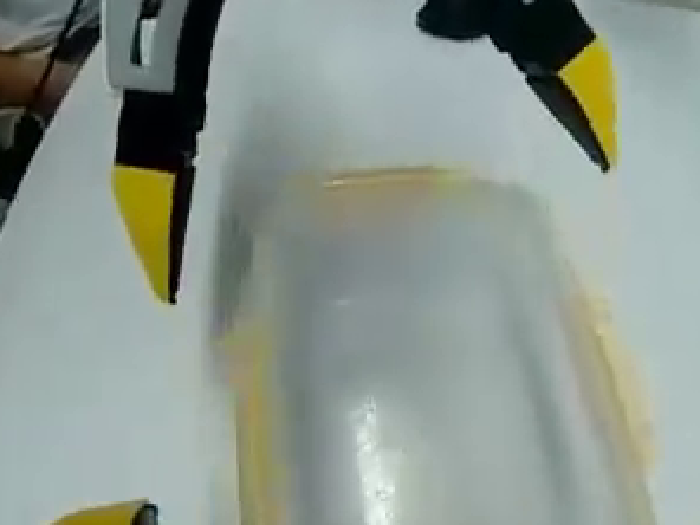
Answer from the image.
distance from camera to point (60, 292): 253mm
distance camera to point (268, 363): 224mm
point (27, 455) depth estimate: 199mm
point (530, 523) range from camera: 174mm
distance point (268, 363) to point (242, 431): 34mm
